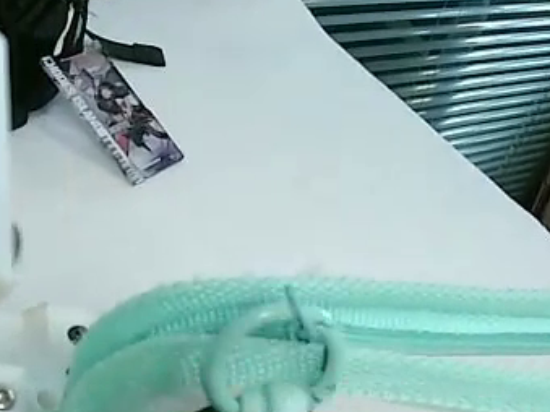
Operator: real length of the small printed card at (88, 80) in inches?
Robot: 3.6 inches
